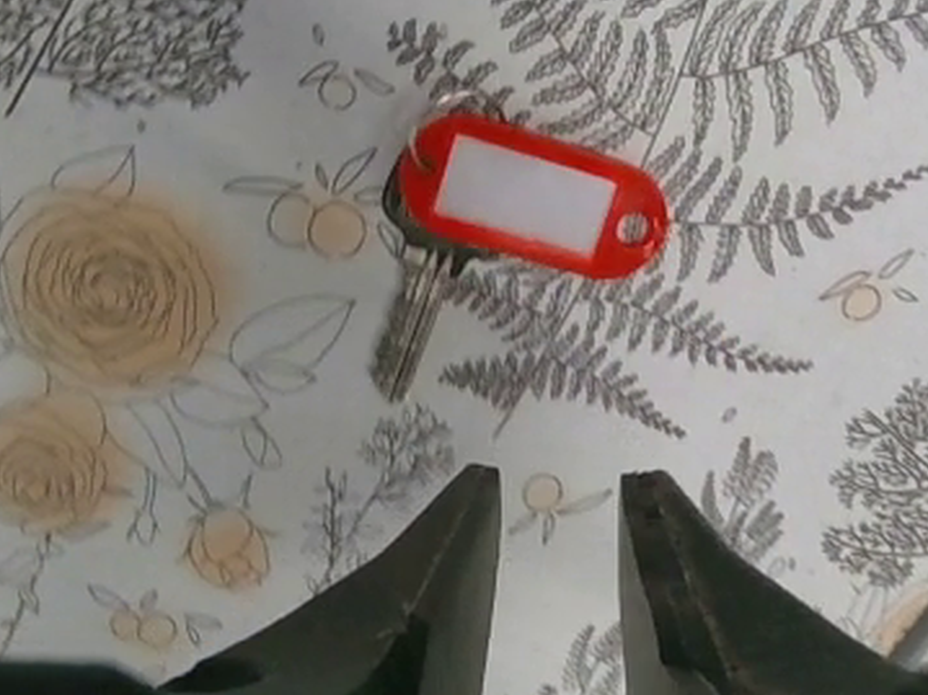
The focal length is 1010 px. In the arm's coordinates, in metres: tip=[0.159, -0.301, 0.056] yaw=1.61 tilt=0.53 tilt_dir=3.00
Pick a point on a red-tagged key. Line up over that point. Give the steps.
Red-tagged key: at (487, 184)
Spot straight below the gripper: (530, 371)
Gap right in the picture ≈ -0.008 m
Gap up in the picture ≈ 0.037 m
Picture right, in the arm's axes = (cos(yaw), sin(yaw)) = (cos(1.61), sin(1.61)) = (-0.039, 0.999)
Picture up, in the arm's axes = (-sin(yaw), cos(yaw)) = (-0.999, -0.039)
Move = gap right · picture right + gap up · picture up = -0.008 · (-0.039, 0.999) + 0.037 · (-0.999, -0.039) = (-0.037, -0.009) m
New position = tip + move = (0.159, -0.301) + (-0.037, -0.009) = (0.122, -0.310) m
Length of the move = √((-0.037)² + (-0.009)²) = 0.038 m
Lined up already (within 0.02 m)? 0.038 ≥ 0.02, so no
